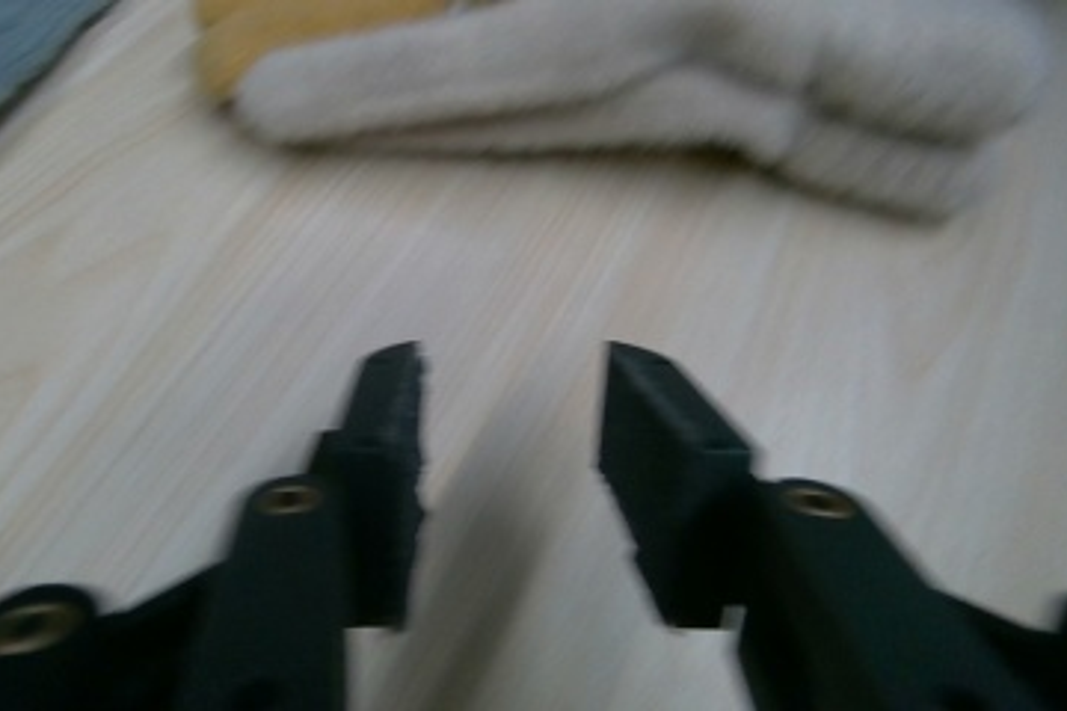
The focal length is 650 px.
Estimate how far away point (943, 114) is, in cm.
15.0
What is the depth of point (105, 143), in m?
0.16
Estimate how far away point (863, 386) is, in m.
0.14
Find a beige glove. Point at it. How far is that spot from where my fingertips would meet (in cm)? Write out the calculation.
Where the fingertips would meet: pixel (511, 398), depth ~ 11.4 cm
Beige glove: pixel (659, 72), depth ~ 15.1 cm
Forward = object depth - fingertip depth = 15.1 - 11.4 = 3.7 cm
Right of the fingertips ~ 3.8 cm
Down from the fingertips ~ -7.4 cm
Distance = sqrt(forward**2 + right**2 + down**2) = sqrt(3.7**2 + 3.8**2 + (-7.4)**2) = 9.1 cm
